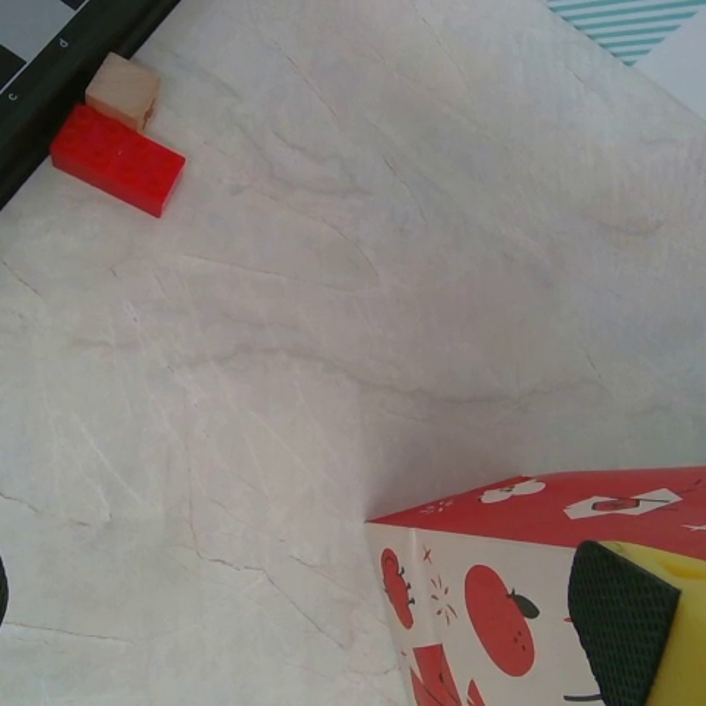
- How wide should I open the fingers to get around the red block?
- Approximately 4 centimeters
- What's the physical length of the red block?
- Approximately 6 centimeters
